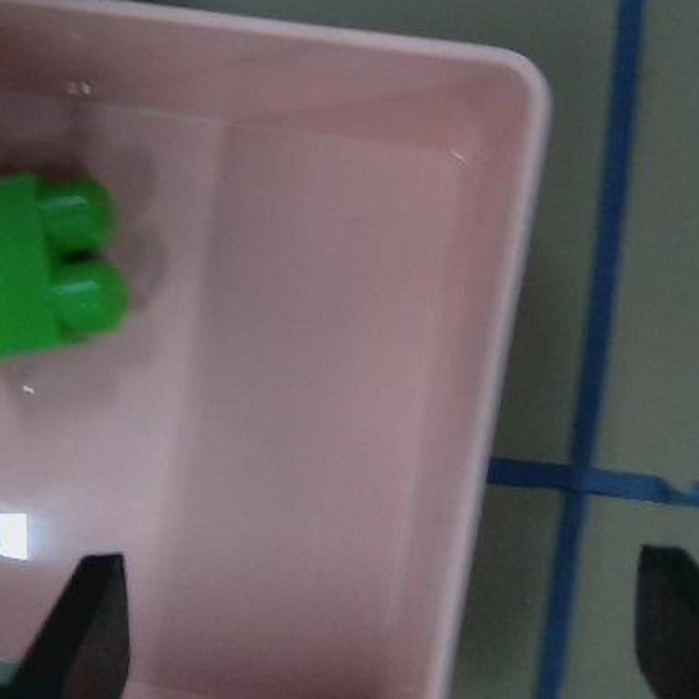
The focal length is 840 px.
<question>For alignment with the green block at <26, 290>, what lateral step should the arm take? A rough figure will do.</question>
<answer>4in to the left to line up with the green block at <26, 290>.</answer>
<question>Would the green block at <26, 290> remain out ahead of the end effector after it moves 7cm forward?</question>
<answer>yes</answer>
